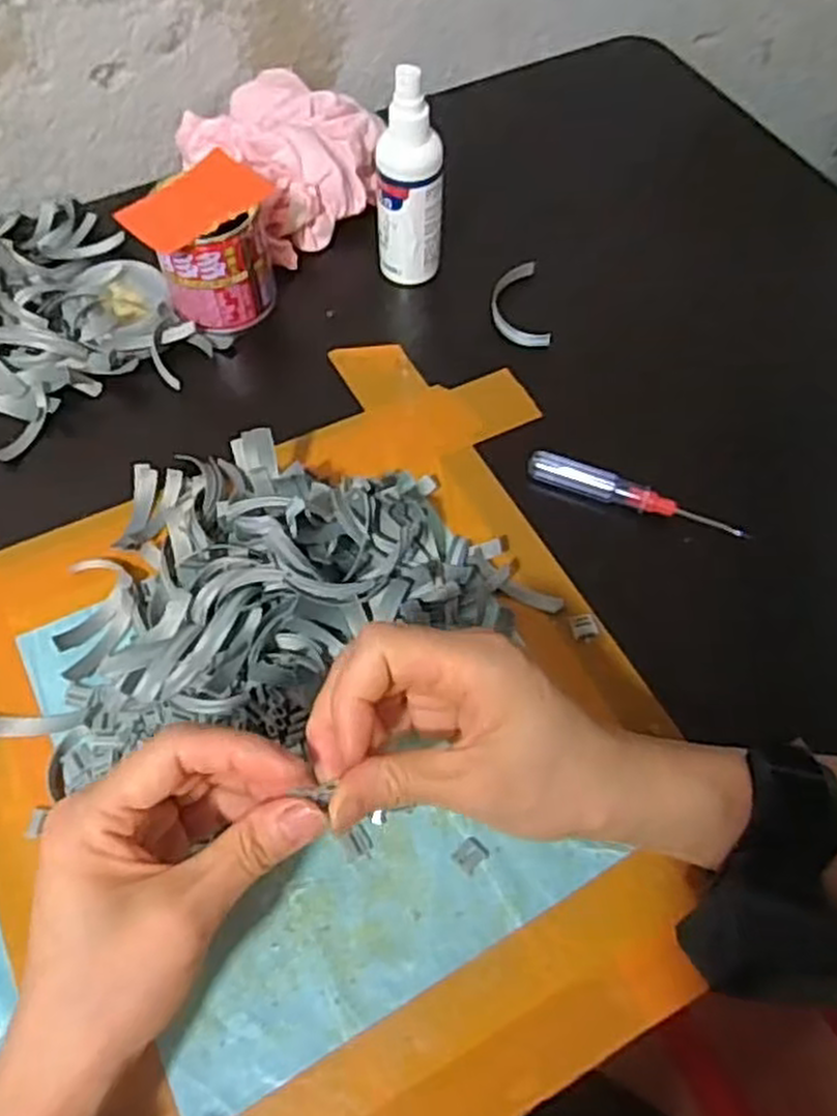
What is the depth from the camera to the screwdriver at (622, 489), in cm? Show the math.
Edges: (527, 465), (747, 535)
Actual size parallel to the image plane ≈ 12.7 cm
Size in pixels = √((747 − 527)² + (535 − 465)²) = 231 px
Focal length ≈ 810 px
Distance = focal length × actual size / size in pixels = 810 × 12.7 / 231 = 44.5 cm
